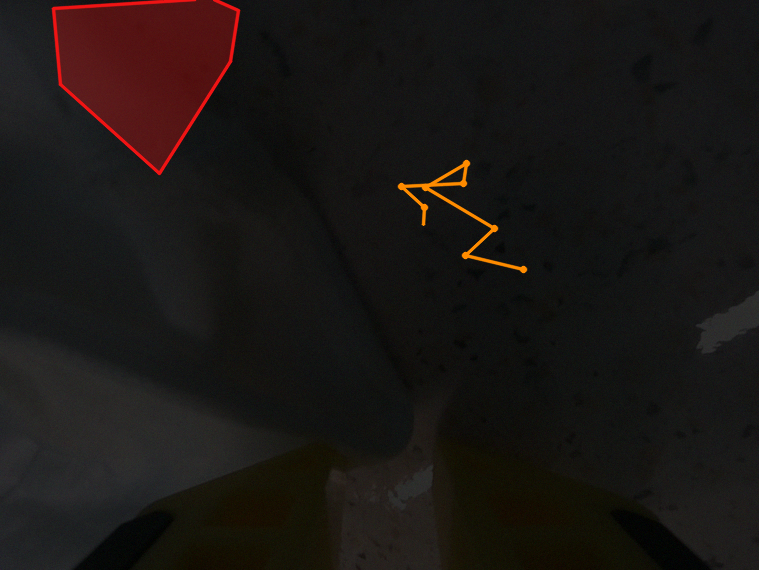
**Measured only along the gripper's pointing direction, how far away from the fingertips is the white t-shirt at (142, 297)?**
0.011m.

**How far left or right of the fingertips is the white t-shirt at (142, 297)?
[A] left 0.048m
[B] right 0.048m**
A

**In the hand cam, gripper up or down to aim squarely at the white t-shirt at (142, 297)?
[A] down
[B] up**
B

